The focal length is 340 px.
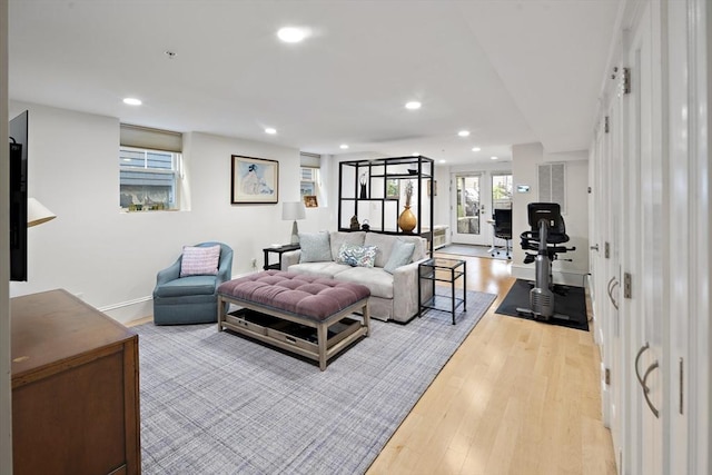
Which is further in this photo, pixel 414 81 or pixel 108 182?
pixel 108 182

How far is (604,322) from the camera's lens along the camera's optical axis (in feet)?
8.29

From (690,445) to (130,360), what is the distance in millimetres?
1492

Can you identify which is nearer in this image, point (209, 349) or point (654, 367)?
point (654, 367)

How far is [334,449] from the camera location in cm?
186

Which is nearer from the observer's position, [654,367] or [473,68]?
[654,367]

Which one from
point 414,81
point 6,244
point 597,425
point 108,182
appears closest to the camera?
point 6,244

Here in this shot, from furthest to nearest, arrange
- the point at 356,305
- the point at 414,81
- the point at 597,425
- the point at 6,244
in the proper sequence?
the point at 356,305 → the point at 414,81 → the point at 597,425 → the point at 6,244

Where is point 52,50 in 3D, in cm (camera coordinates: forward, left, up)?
(211, 186, 115)

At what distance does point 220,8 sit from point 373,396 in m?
2.43

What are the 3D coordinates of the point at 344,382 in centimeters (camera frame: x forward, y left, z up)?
(254, 9, -107)

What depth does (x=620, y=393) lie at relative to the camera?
1.61 m

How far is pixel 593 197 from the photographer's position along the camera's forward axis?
4066mm

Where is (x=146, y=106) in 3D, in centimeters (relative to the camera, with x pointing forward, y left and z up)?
(331, 202, 127)

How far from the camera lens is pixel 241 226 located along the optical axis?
17.1 feet

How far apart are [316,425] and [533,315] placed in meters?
2.86

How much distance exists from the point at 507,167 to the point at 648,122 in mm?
8238

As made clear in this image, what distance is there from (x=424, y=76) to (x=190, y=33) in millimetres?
1546

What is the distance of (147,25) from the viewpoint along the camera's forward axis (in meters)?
1.81

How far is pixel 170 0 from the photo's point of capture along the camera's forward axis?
1.59m

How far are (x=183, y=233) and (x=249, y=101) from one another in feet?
7.11

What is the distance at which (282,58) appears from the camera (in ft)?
7.28

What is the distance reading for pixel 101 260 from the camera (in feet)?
12.2
